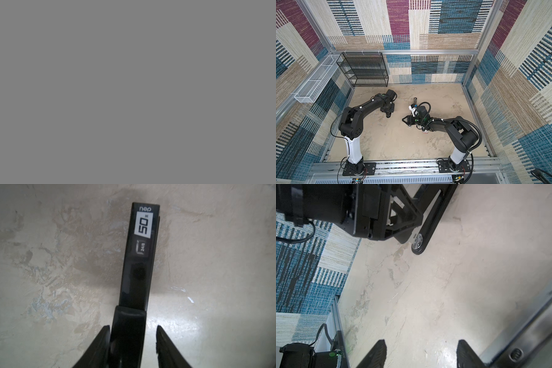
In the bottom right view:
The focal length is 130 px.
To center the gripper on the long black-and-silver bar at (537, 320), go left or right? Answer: right
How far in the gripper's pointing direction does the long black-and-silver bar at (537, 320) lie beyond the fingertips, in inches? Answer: about 0.3 inches
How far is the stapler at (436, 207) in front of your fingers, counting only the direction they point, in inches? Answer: about 7.4 inches
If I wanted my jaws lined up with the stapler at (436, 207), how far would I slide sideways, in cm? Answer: 2.9 centimeters to the right
